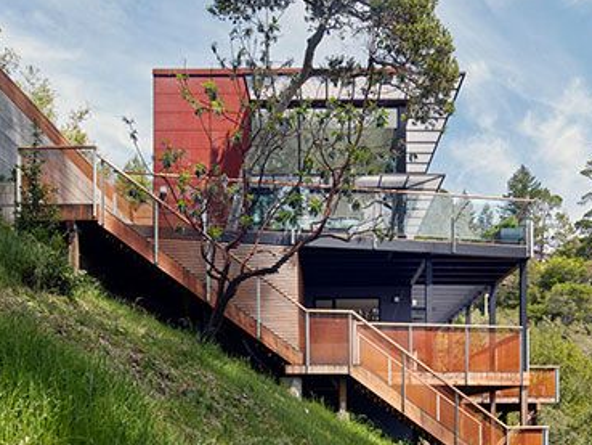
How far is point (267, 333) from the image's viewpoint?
11.3 meters

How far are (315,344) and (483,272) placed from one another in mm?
5772

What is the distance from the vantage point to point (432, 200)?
13.3 metres

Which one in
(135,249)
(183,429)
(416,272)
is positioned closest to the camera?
(183,429)

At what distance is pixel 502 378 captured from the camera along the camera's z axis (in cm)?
1199

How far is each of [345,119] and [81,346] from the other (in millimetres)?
6849

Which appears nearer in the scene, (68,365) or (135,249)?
(68,365)

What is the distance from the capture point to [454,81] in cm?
1625

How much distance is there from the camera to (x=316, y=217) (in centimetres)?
1239

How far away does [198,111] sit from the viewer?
1104 cm

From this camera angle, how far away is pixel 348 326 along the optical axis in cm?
1121

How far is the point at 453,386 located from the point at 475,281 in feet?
17.7

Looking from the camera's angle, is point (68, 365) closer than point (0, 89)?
Yes

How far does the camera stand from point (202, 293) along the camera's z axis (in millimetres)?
11115

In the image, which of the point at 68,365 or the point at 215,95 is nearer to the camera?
the point at 68,365

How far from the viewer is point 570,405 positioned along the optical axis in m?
23.3

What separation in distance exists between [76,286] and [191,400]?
3.30 meters

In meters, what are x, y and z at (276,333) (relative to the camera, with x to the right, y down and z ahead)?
(-0.33, 1.95, 11.50)

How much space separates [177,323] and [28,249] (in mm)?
3680

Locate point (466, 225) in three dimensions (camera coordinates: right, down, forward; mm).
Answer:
(3563, 66, 13375)

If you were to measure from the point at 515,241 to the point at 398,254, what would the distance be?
246cm

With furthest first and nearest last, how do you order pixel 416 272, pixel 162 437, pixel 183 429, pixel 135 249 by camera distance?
pixel 416 272 > pixel 135 249 > pixel 183 429 > pixel 162 437

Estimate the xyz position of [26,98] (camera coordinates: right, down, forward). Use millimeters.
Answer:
(-5625, -2592, 13883)
